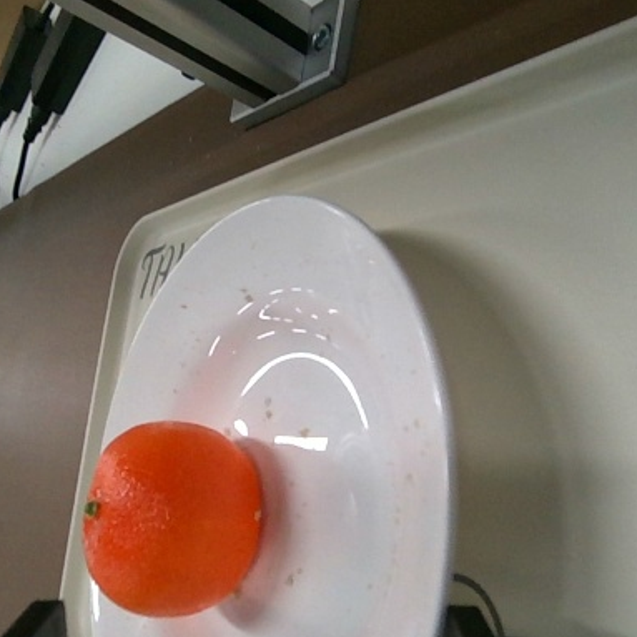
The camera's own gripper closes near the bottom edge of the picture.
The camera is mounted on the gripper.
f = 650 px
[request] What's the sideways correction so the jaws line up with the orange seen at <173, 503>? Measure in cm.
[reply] I'd say 3.3cm to the left.
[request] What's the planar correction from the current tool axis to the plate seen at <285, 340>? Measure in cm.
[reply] You'd move 0.4cm to the right and 6.7cm up.
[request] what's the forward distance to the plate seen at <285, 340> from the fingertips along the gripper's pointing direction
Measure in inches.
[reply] Around 3.7in to go.
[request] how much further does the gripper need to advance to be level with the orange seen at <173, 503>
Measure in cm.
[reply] The orange seen at <173, 503>: 5.7cm.
